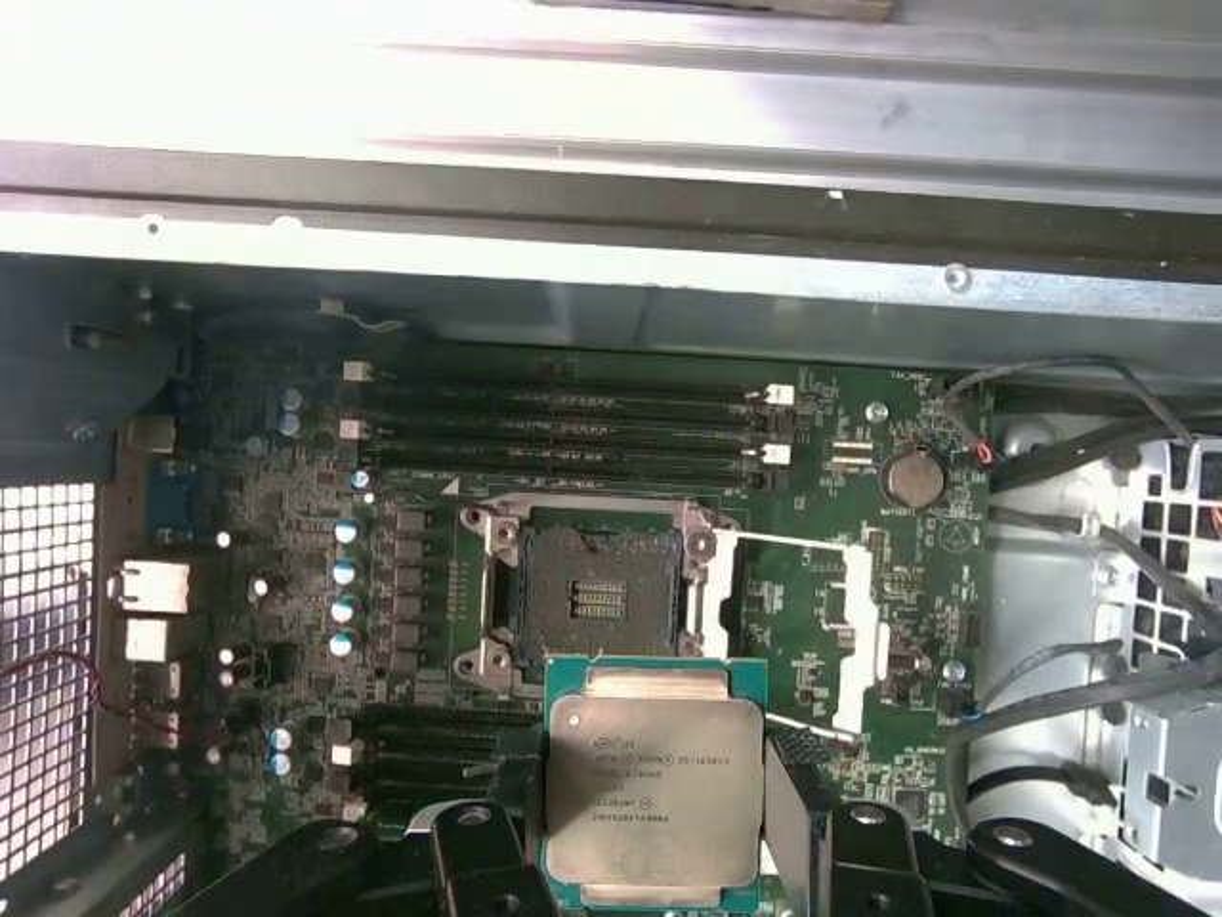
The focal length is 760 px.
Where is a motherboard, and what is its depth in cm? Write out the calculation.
Position in the image: (430, 516)
Edge pixels: (219, 599), (985, 590)
Size in the image = √((985 - 219)² + (599 - 590)²) = 766 px
Real size ≈ 28.8 cm
Distance from the camera = focal length × real size / size in the image = 760 × 28.8 / 766 = 28.6 cm
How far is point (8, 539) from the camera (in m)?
0.208
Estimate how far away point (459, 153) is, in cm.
30.7
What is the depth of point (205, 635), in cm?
27.6
